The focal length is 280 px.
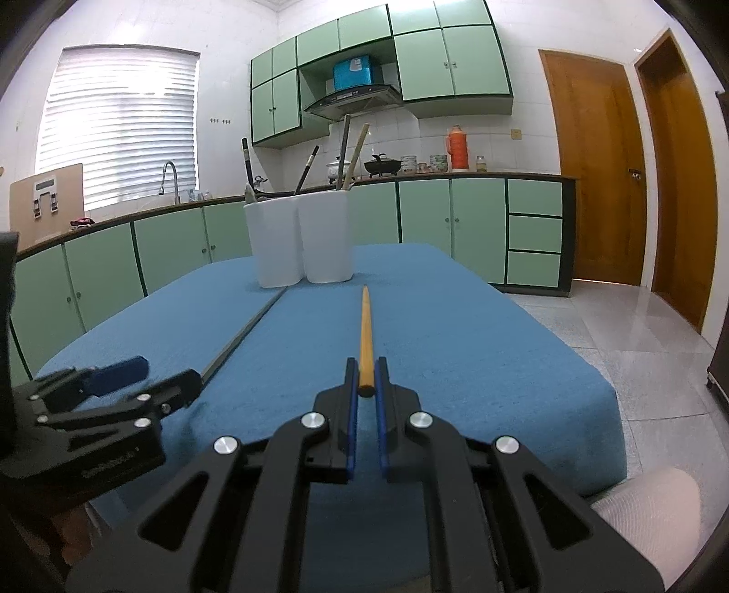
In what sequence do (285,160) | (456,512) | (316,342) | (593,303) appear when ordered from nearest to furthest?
(456,512) → (316,342) → (593,303) → (285,160)

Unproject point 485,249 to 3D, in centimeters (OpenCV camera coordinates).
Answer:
(76.1, -31.9, 167.4)

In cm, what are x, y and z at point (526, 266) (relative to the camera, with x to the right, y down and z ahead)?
(101.8, -21.0, 158.4)

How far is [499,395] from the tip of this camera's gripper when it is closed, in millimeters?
78

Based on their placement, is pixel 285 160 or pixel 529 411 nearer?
pixel 529 411

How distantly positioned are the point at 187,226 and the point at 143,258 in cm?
34.2

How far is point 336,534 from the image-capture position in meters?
0.077

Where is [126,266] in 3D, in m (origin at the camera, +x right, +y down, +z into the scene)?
(-1.258, -0.171, 1.058)

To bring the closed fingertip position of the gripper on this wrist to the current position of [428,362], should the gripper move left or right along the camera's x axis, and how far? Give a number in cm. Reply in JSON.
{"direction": "right", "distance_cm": 4.0}

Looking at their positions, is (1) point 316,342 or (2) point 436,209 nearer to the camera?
(1) point 316,342

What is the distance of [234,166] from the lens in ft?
7.125

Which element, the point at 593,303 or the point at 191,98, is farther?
the point at 191,98

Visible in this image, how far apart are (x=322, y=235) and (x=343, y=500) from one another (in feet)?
1.054

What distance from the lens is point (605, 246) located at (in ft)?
5.479

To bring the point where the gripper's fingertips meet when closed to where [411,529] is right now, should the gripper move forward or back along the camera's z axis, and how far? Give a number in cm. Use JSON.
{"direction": "back", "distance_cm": 5.1}

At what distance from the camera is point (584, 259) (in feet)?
5.920

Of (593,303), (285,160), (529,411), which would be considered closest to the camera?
(529,411)

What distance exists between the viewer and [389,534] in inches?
3.05

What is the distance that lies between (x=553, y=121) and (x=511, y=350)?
2.391m

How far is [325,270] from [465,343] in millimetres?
231

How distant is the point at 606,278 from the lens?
1.742m

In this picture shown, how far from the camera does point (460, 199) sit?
5.347ft

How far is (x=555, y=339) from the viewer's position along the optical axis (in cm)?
18.8

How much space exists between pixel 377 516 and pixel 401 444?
46mm

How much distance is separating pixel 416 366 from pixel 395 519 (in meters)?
0.108

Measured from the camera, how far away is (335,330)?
9.34 inches

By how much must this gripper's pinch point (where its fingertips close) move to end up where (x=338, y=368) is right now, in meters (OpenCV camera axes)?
(-0.020, 0.009, 0.053)
